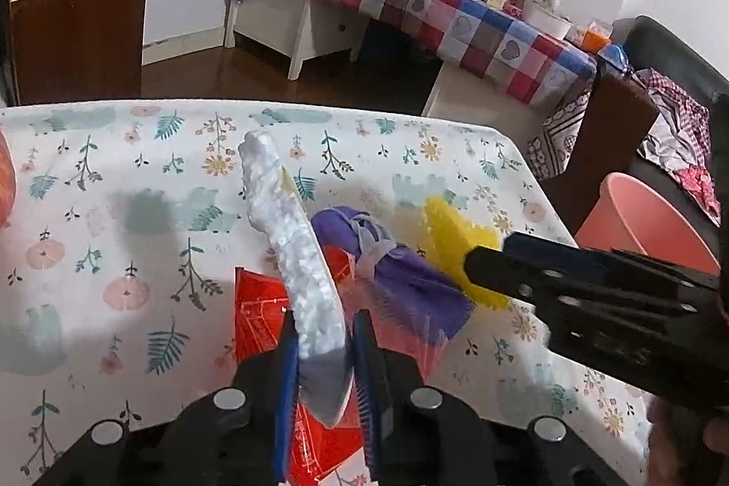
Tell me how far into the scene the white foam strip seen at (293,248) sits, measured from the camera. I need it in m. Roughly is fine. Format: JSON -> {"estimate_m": 0.12}
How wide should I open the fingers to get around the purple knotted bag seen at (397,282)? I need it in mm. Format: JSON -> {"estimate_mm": 31}
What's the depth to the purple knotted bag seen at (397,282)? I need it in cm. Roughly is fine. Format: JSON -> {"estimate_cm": 21}
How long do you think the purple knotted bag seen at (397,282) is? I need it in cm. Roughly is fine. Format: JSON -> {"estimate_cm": 10}
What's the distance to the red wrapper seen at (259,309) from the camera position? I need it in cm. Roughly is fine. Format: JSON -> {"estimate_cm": 15}
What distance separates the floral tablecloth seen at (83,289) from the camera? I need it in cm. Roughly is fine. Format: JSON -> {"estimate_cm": 17}
